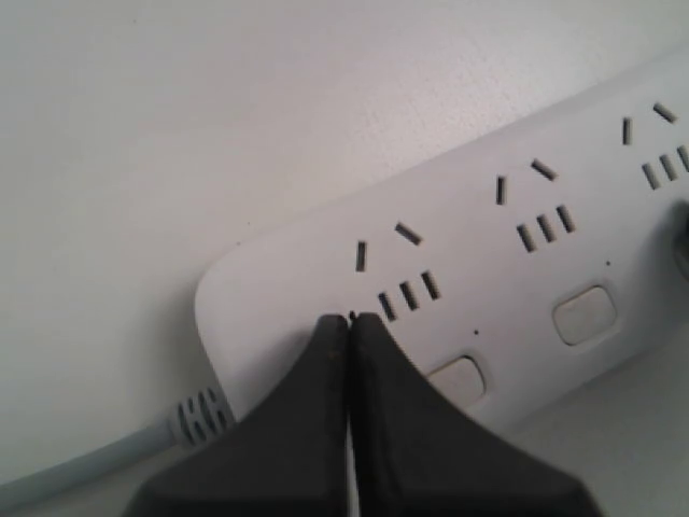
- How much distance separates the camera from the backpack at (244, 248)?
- I'd need a view that shows the backpack, and this one doesn't.
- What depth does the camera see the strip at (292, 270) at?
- 13.1 centimeters
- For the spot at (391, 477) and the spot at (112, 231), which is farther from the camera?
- the spot at (112, 231)
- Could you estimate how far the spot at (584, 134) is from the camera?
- 14.9 centimeters
